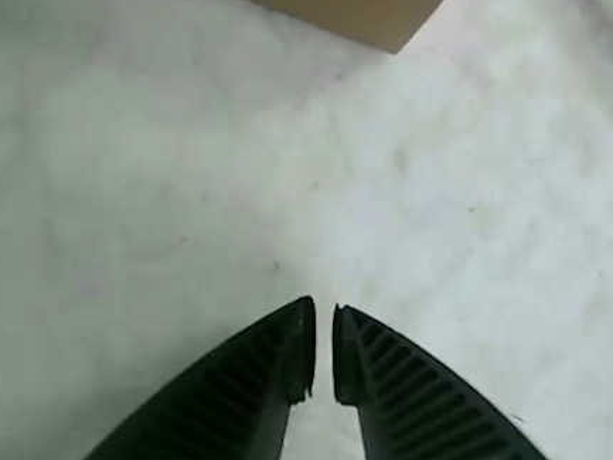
> What's the distance between the surface at (378, 204) and the surface at (187, 130)? Report lengths in centimeters. No need to be exact.
approximately 5 centimeters
> Distance of the surface at (20, 395) from the lens? Report lengths in centimeters. No need to be exact.
approximately 15 centimeters
> Find the depth of the surface at (356, 234). Report lengths in centimeters. No need to be exact.
approximately 16 centimeters
> How much distance separates the camera from the surface at (187, 130)? Report lengths in centimeters. No need to be exact.
approximately 16 centimeters
